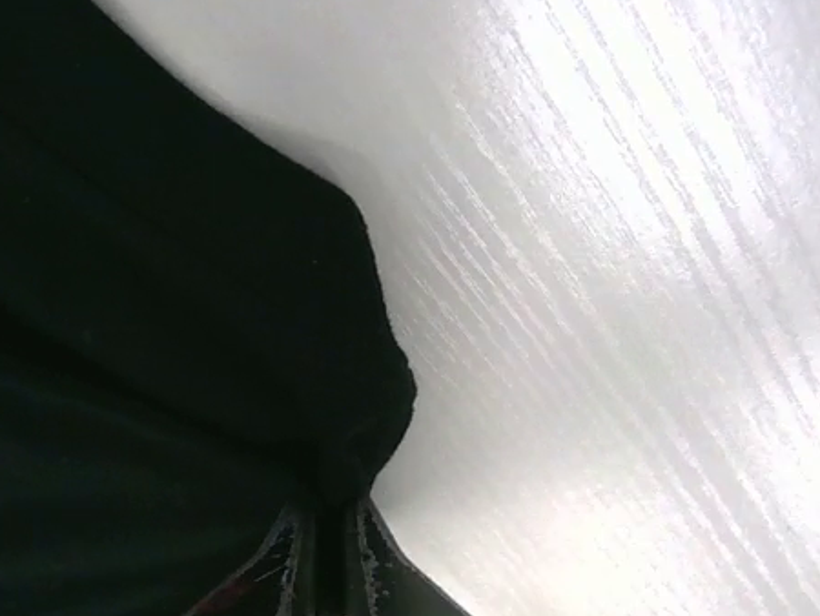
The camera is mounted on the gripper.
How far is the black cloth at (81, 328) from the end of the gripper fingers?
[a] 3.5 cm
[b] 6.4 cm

[b] 6.4 cm

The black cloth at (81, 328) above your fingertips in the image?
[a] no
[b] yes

[b] yes

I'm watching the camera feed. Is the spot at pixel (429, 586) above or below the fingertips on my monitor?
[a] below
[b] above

[a] below

